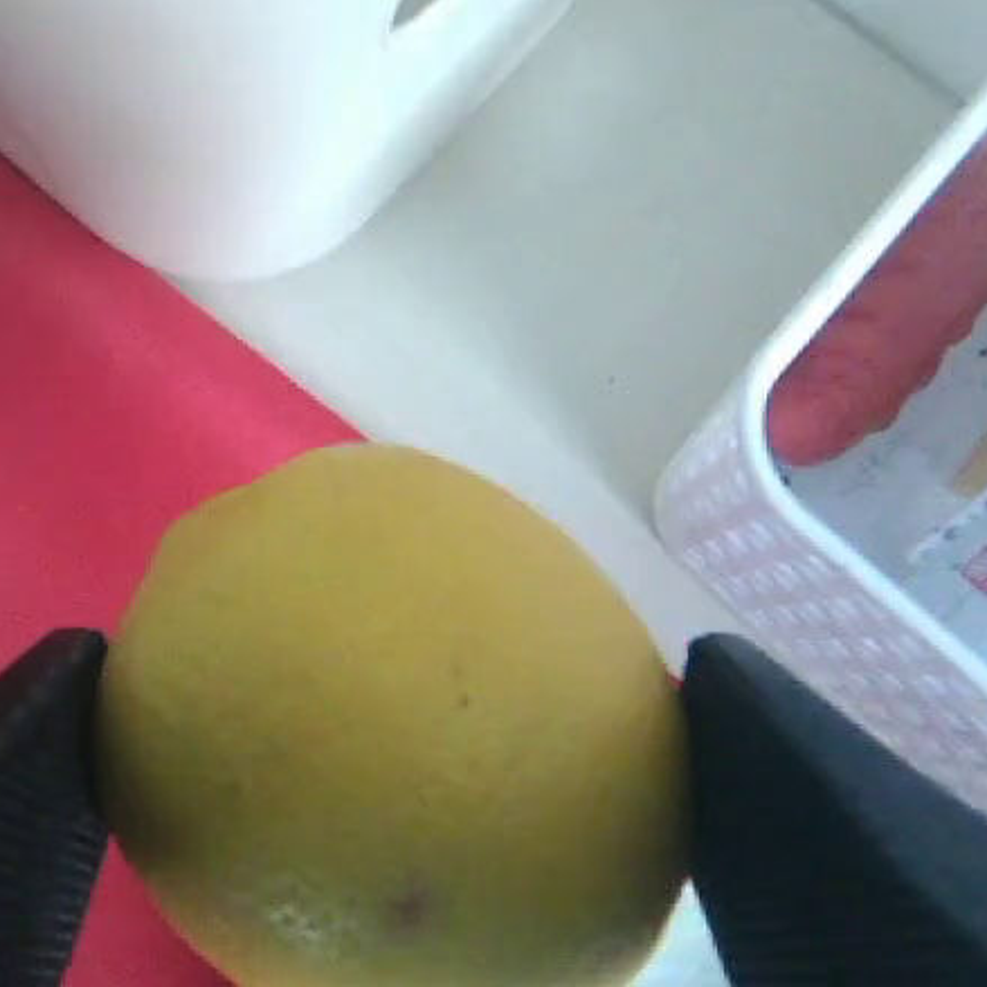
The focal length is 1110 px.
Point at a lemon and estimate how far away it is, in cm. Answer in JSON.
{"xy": [392, 734], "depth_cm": 8.8}
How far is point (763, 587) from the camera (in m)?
0.225
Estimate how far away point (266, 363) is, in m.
0.255
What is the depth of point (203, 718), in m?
0.093
